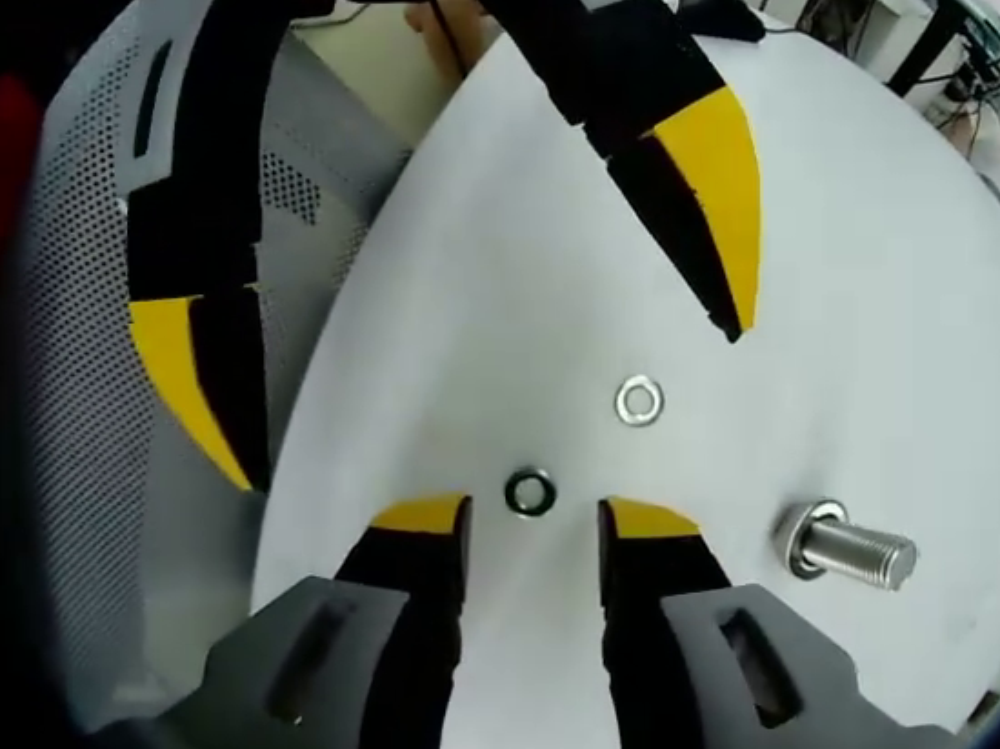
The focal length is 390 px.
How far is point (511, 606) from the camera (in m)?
0.126
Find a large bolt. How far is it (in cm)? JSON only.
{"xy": [819, 542], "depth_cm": 9.7}
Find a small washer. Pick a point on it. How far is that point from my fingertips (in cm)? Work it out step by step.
Where the fingertips would meet: pixel (529, 508), depth ≈ 12.5 cm
Small washer: pixel (637, 386), depth ≈ 14.4 cm
Forward = object depth - fingertip depth = 14.4 - 12.5 = 1.9 cm
Right of the fingertips ≈ 4.2 cm
Down from the fingertips ≈ -4.1 cm
Distance = √(forward² + right² + down²) = √(1.9² + 4.2² + (-4.1)²) = 6.2 cm
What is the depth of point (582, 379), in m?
0.146
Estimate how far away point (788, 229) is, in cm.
15.5
